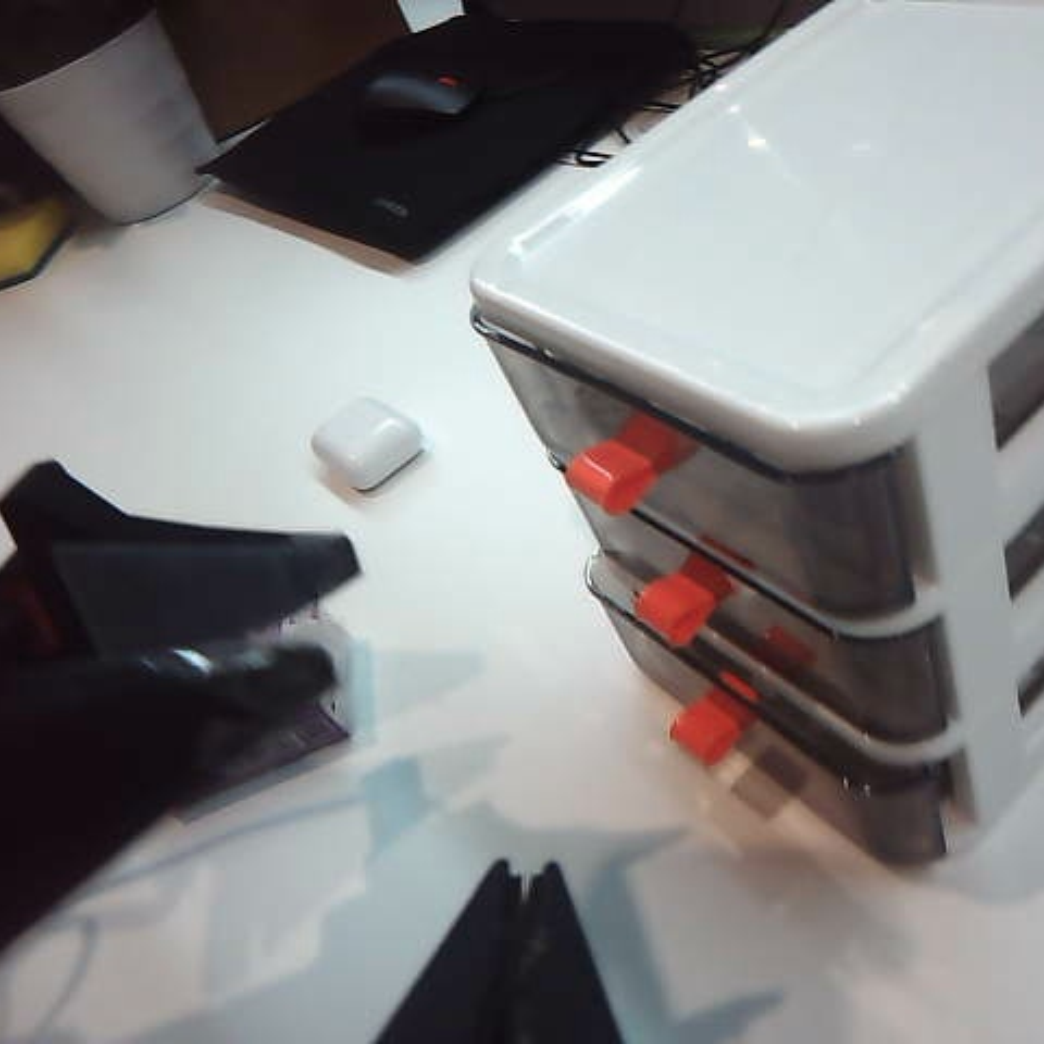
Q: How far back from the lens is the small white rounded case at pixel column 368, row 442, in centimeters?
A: Approx. 47.3 centimeters
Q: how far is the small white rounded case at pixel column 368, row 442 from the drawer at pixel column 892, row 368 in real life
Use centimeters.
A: Approx. 34.0 centimeters
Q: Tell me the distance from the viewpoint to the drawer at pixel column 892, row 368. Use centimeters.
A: Approx. 17.8 centimeters
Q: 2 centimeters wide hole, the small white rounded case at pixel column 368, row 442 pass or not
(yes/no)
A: No
